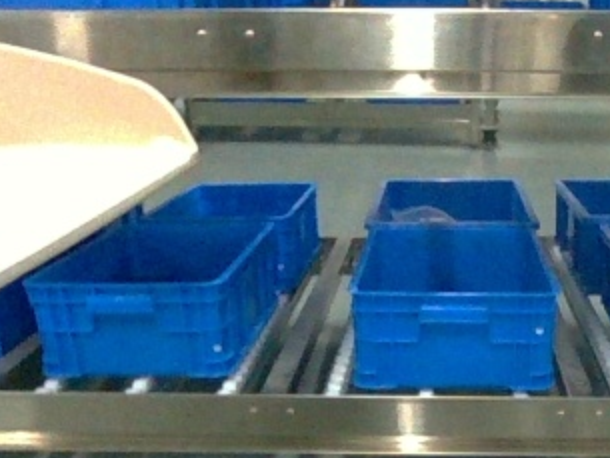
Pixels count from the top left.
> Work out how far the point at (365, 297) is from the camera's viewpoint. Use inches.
48.1 inches from the camera.
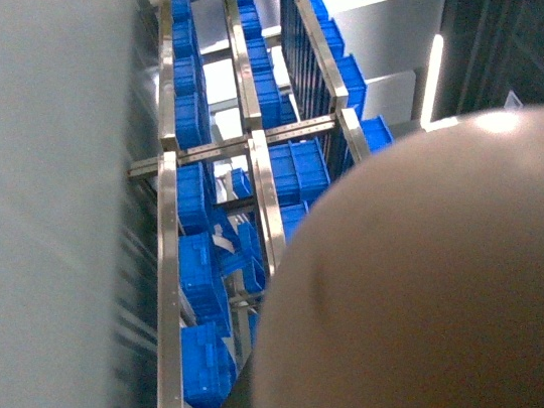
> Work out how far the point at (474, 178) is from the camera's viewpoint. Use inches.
2.5 inches from the camera.
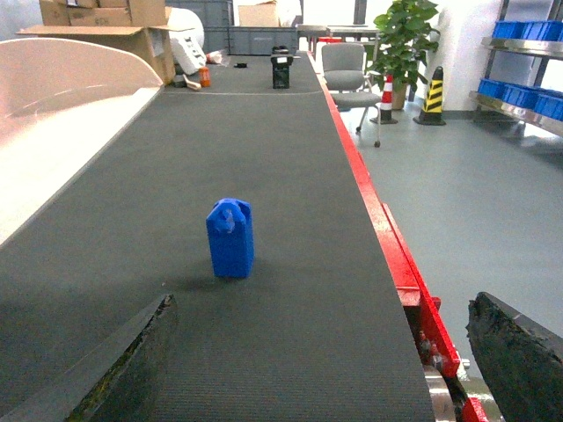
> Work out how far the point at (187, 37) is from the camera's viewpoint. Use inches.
81.2 inches from the camera.
